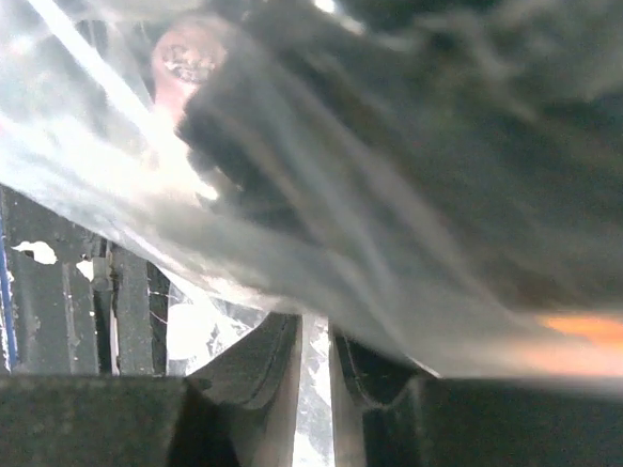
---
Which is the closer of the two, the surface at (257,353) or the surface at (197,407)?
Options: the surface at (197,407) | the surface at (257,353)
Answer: the surface at (197,407)
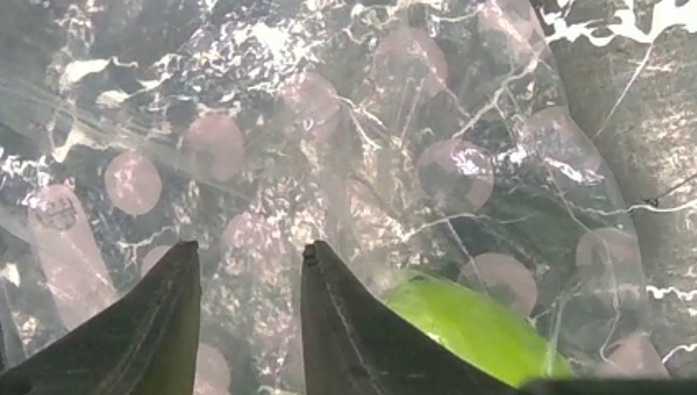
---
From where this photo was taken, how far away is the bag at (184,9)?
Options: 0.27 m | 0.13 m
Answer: 0.27 m
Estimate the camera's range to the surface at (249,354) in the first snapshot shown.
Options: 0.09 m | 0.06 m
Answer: 0.09 m
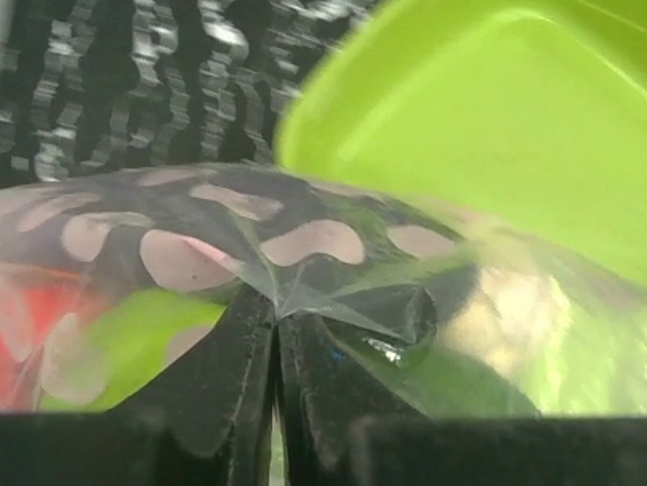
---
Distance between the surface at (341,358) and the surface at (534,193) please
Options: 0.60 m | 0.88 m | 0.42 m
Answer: 0.42 m
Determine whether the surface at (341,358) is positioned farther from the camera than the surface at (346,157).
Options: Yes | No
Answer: No
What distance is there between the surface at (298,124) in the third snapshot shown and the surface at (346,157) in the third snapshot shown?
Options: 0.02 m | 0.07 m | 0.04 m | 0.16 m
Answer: 0.07 m
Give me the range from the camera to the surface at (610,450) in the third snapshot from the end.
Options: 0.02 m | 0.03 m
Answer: 0.03 m
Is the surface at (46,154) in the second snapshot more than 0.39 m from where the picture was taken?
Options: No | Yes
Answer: No
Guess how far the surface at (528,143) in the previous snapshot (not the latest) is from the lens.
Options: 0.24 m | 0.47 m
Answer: 0.24 m
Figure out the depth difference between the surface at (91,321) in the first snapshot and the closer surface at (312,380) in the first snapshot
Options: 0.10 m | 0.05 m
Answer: 0.05 m
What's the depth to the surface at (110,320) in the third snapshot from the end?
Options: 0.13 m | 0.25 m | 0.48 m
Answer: 0.25 m
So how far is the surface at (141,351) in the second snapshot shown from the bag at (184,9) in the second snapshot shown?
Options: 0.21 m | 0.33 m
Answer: 0.21 m
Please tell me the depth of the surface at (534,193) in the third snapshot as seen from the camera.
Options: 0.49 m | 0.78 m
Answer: 0.49 m
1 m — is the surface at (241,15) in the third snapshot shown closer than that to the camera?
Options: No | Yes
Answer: Yes
